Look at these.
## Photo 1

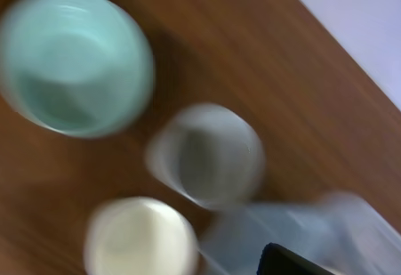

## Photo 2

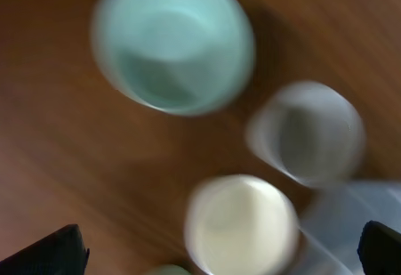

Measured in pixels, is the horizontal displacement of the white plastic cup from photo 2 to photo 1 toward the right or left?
left
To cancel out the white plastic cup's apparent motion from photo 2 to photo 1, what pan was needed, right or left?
left
